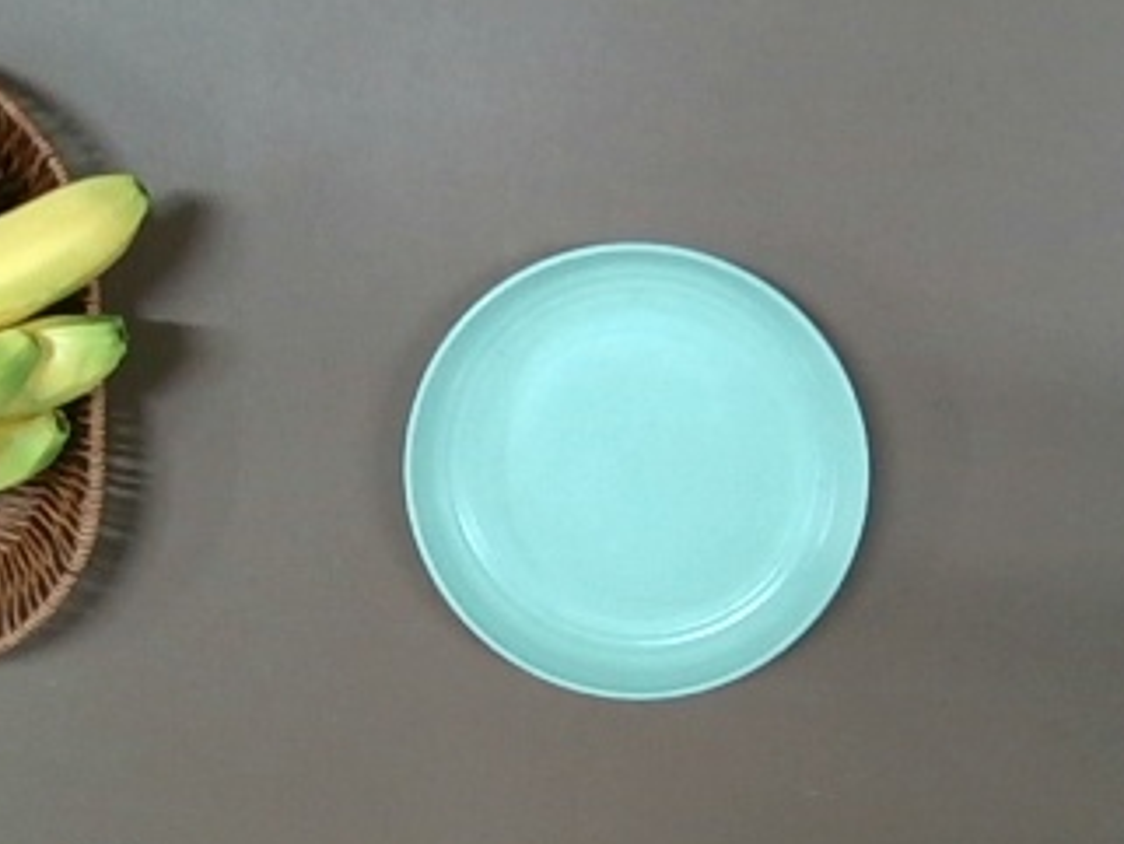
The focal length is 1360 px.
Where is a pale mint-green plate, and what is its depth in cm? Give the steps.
Pixel: (635, 432)
Endpoints: (407, 472), (866, 472)
Size in pixels = 866 - 407 = 459 px
Actual size ≈ 19.7 cm
Distance from the camera = focal length · actual size / size in pixels = 1360 · 19.7 / 459 = 58.4 cm
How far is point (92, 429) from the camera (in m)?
0.584
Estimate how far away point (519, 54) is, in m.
0.577
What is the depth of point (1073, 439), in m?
0.589
